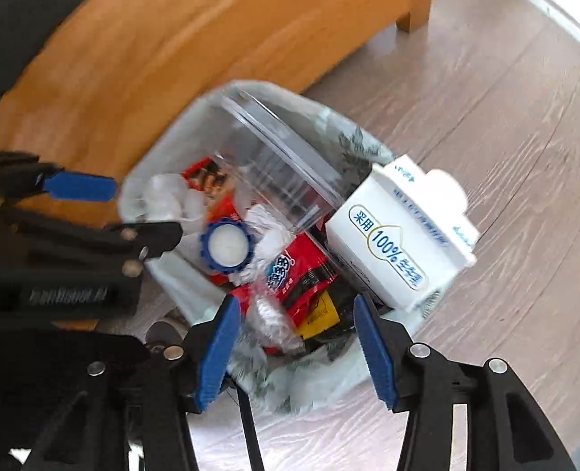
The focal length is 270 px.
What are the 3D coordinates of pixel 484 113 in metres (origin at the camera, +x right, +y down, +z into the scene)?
(0.330, -0.207, 0.345)

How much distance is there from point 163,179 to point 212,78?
0.131 m

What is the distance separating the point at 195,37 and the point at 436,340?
47.5cm

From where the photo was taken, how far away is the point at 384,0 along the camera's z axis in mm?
313

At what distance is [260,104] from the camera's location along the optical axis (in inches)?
9.32

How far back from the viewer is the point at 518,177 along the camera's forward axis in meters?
0.318

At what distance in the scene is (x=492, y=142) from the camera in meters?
0.337

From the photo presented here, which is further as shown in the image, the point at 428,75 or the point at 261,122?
the point at 428,75

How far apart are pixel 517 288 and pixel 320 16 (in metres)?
0.485

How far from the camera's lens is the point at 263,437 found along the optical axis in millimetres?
367

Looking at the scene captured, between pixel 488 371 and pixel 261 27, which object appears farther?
pixel 261 27

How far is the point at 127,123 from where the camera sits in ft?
0.784

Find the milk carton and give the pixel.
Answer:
[394,246]

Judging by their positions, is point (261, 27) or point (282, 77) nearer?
point (261, 27)

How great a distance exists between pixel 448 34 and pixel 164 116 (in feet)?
1.814

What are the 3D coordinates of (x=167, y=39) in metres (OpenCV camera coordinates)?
(-0.119, -0.185, 0.193)

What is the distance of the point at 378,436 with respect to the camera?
1.053 feet

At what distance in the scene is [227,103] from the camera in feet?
0.825
